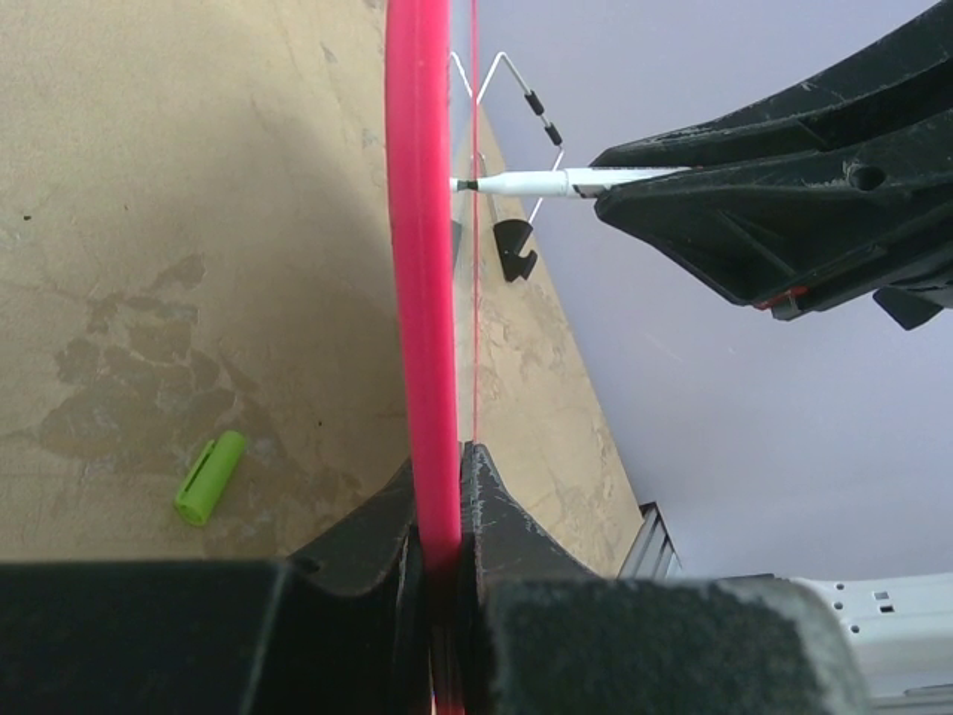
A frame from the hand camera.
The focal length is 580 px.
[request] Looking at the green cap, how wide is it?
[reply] 1.5 cm
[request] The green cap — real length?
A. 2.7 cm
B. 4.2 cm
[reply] B
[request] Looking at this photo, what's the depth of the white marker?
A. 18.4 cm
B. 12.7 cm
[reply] A
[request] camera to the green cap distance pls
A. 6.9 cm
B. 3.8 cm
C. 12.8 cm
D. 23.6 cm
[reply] D
